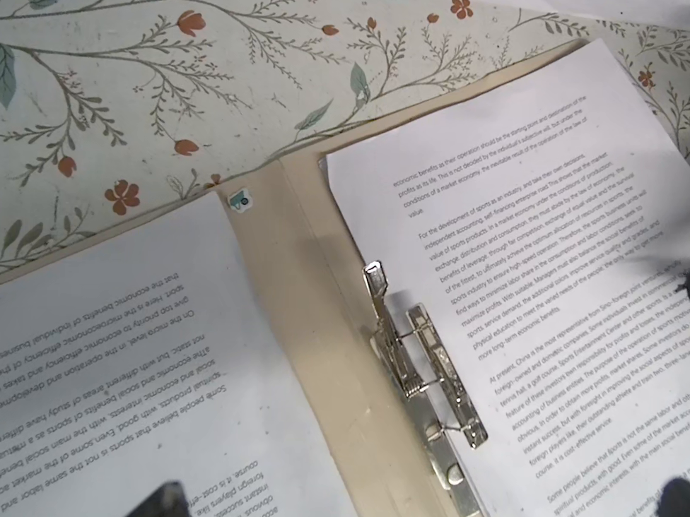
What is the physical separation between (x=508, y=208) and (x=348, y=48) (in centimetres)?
13.7

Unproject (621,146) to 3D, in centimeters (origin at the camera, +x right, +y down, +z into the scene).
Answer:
(18.5, -7.0, 28.9)

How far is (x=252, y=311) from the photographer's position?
25.7 cm

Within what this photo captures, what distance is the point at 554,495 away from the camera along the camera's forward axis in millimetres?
243

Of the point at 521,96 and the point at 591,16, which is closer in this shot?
the point at 521,96

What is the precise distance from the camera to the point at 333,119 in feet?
0.942

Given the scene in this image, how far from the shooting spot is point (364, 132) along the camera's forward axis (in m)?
0.283

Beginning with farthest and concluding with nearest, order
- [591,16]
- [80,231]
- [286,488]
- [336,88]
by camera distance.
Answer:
[591,16]
[336,88]
[80,231]
[286,488]

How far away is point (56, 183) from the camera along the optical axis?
0.269 metres

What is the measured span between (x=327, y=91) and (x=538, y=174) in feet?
0.456

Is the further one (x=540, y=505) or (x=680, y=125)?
(x=680, y=125)

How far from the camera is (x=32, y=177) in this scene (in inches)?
10.60

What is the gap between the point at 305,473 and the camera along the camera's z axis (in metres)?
0.242

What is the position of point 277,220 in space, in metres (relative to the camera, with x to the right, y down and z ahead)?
(-0.034, -0.020, 0.267)

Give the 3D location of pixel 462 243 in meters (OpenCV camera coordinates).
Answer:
(0.069, -0.008, 0.269)

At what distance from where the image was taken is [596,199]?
281 mm

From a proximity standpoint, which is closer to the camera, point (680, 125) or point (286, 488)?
point (286, 488)

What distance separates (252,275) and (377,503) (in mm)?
124

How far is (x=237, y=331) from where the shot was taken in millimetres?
254

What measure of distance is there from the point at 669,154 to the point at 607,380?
0.156m

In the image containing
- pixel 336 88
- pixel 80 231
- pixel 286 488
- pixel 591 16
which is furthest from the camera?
pixel 591 16

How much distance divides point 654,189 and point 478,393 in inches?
6.91

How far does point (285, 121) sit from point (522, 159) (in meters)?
0.146
